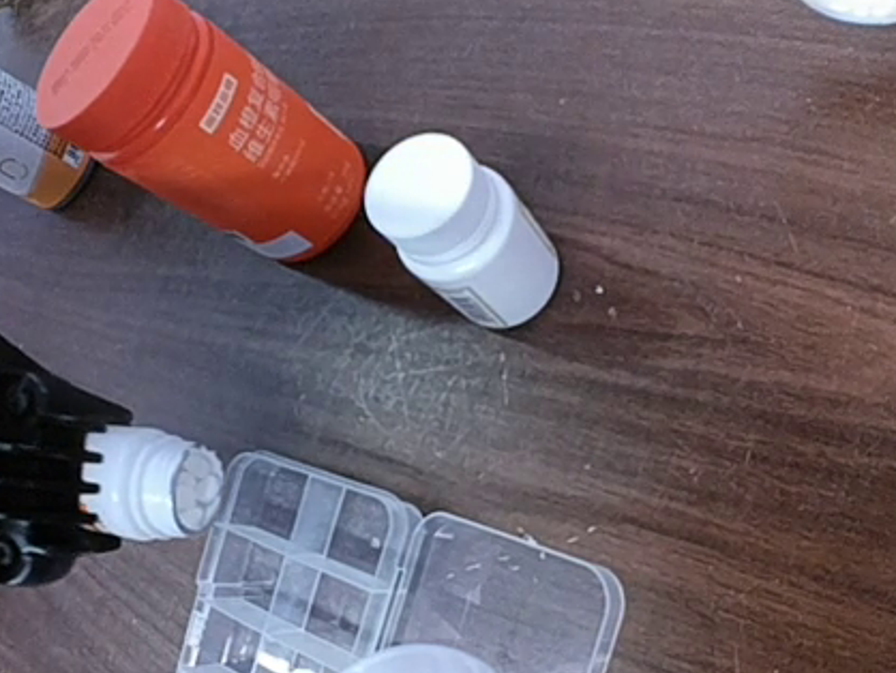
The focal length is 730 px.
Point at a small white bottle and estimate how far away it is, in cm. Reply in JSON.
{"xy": [451, 215], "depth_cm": 15.9}
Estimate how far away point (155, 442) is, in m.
0.19
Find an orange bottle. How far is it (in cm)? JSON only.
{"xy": [146, 86], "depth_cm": 16.9}
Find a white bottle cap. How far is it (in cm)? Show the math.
Pixel: (161, 485)
Edge pixels: (154, 429), (154, 539)
Size in pixels = 539 - 429 = 110 px
Actual size ≈ 3.0 cm
Distance from the camera = focal length · actual size / size in pixels = 730 · 3.0 / 110 = 19.9 cm
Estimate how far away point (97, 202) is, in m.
0.34
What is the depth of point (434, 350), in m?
0.22
